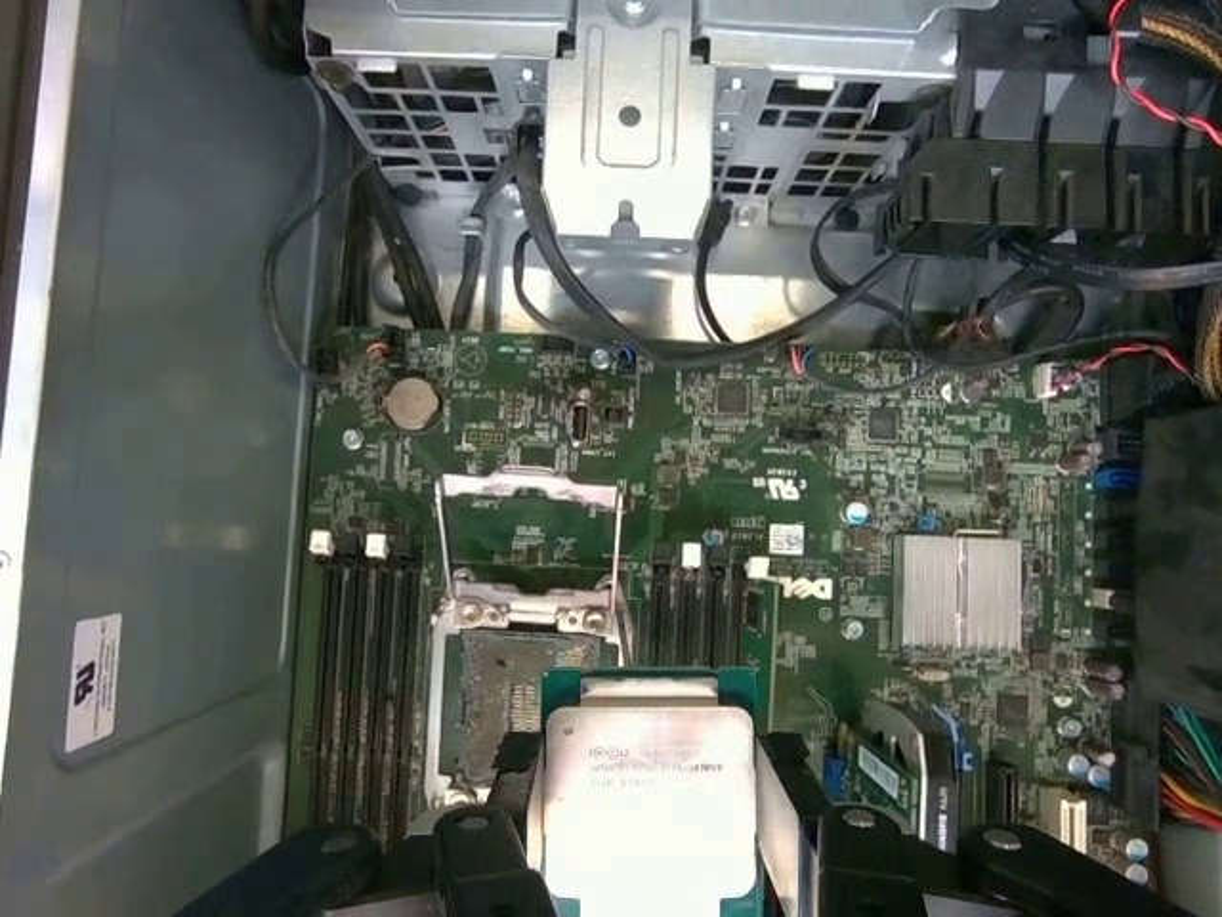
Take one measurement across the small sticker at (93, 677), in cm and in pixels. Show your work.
Physical size ≈ 2.9 cm
Edge pixels: (89, 743), (98, 619)
Apparent size = √((98 - 89)² + (743 - 619)²) = 124 px
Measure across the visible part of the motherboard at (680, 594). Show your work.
Physical size ≈ 30.1 cm
Edge pixels: (302, 578), (1094, 613)
Apparent size = √((1094 - 302)² + (613 - 578)²) = 793 px
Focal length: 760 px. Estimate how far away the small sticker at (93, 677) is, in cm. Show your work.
Depth = focal length × physical size / apparent size = 760 × 2.9 / 124 = 17.8 cm
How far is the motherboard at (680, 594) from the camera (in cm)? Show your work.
Depth = focal length × physical size / apparent size = 760 × 30.1 / 793 = 28.8 cm
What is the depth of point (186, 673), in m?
0.219
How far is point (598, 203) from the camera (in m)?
0.215
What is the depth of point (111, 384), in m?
0.173
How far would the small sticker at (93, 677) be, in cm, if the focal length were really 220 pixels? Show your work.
Depth = focal length × physical size / apparent size = 220 × 2.9 / 124 = 5.1 cm
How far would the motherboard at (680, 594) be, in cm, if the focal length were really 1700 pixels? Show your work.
Depth = focal length × physical size / apparent size = 1700 × 30.1 / 793 = 64.5 cm
